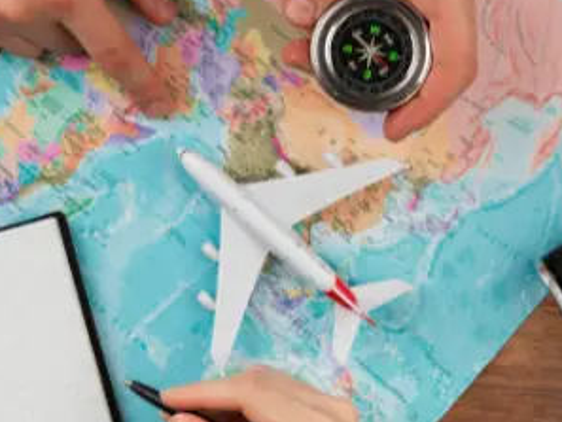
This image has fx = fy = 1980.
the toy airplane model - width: 123 mm
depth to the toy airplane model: 981 mm
